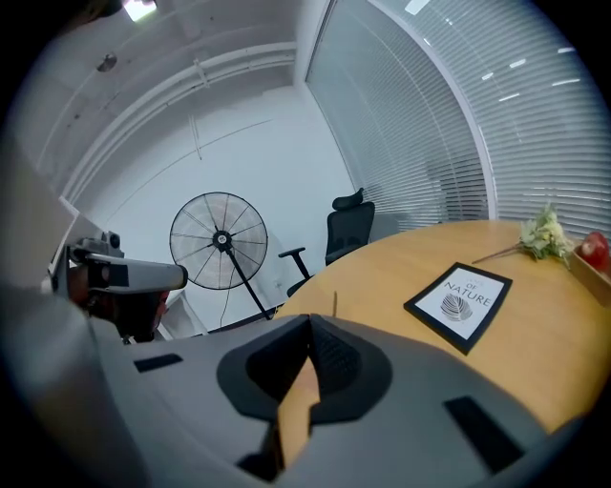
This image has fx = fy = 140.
Is it the case that the spoon handle at (x=334, y=304) lies farther from the camera than point (x=263, y=304)? Reply YES or NO. Answer: NO
From where this photo was taken, how far away is point (x=255, y=269) in m? Answer: 1.17
What is the depth value of point (x=193, y=132) in m? Answer: 1.13
